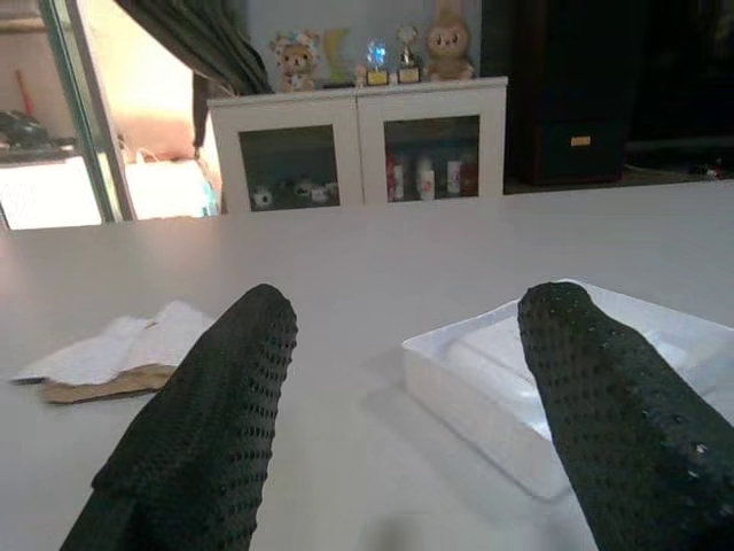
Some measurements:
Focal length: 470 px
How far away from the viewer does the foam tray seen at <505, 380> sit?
It's about 22.0 cm away.
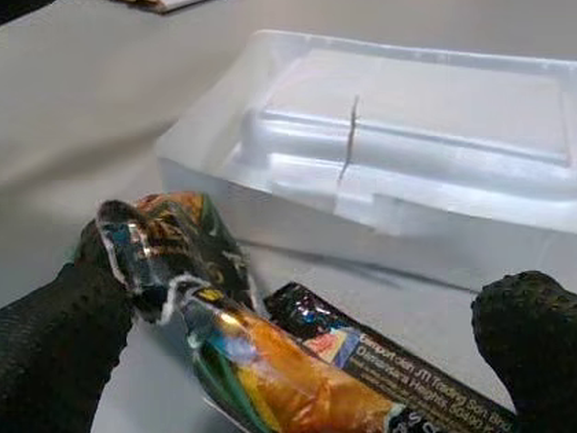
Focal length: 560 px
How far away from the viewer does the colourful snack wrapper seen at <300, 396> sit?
It's about 10.4 cm away.
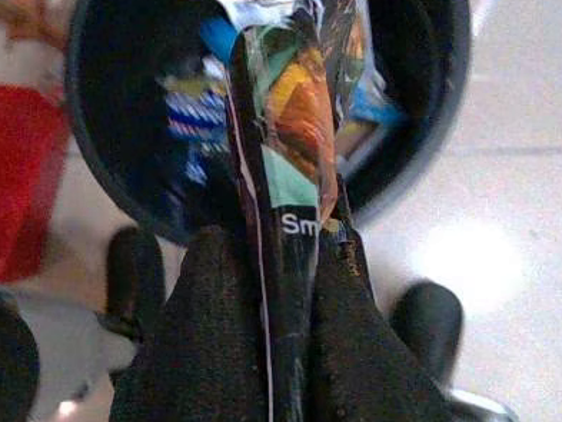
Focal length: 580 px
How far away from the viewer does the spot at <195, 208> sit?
It's about 44.0 cm away.
